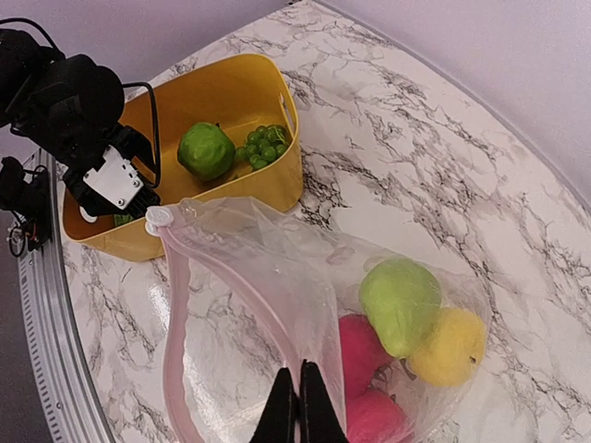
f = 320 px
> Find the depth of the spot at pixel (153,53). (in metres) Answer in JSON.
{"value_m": 0.633}
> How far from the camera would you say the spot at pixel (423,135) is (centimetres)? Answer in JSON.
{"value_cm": 40.8}
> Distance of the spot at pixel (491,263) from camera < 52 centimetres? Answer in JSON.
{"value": true}
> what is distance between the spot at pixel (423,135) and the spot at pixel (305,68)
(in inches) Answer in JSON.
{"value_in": 9.5}
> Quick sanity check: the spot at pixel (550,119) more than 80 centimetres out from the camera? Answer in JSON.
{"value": false}
